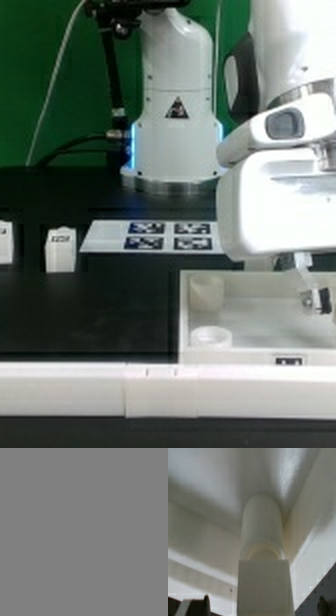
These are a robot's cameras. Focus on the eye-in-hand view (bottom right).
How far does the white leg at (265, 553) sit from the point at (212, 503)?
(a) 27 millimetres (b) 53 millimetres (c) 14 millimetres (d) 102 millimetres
b
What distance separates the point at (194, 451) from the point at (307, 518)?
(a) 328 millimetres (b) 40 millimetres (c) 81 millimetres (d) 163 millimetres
c
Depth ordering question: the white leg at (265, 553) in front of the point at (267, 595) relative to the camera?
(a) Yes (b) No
b
